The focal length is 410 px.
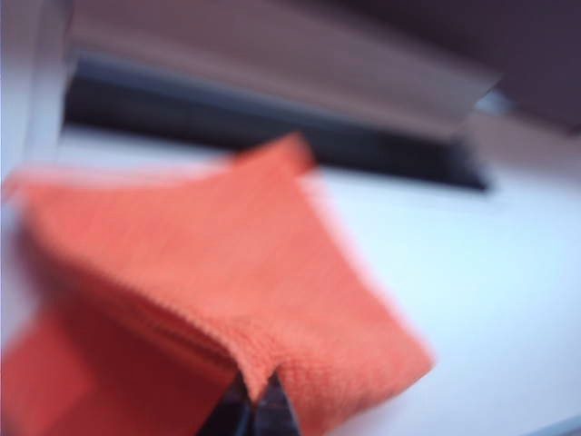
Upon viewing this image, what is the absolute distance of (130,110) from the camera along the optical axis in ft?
0.812

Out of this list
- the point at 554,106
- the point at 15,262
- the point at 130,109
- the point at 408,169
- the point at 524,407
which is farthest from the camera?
the point at 554,106

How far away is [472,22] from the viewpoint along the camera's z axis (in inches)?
15.37

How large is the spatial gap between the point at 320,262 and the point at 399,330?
0.058 metres

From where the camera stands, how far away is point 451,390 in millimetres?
251

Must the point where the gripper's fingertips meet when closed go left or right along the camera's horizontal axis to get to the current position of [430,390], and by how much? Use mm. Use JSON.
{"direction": "right", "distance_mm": 87}

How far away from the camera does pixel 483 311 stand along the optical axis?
306mm

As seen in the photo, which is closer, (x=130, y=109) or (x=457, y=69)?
(x=130, y=109)

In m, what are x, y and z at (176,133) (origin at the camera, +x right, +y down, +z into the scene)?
(-0.075, -0.053, 0.256)

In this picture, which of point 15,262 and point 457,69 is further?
point 457,69

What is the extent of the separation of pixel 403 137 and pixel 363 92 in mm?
57

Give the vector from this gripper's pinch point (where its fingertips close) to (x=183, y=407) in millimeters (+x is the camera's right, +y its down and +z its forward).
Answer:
(-35, 36, 67)

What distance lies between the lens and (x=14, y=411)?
0.141 meters

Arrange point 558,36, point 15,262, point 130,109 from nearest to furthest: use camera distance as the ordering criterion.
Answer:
point 15,262 < point 130,109 < point 558,36

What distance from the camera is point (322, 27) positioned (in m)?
0.316

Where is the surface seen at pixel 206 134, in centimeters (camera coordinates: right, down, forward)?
(-6.0, -5.5, 26.8)

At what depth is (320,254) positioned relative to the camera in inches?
9.02

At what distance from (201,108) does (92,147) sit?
82mm

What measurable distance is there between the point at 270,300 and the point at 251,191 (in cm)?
6.7

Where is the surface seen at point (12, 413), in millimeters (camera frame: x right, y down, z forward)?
(-98, 67, 141)

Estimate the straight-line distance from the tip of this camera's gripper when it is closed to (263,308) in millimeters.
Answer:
93

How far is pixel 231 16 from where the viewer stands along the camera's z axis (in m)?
0.289

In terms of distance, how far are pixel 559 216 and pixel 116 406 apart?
474 millimetres

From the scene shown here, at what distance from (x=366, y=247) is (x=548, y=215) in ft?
0.904

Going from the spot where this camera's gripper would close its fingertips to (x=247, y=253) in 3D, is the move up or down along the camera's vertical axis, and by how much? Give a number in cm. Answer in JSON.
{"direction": "up", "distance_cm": 2.1}

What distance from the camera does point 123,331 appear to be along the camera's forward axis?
17.0 cm

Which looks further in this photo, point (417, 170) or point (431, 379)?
point (417, 170)
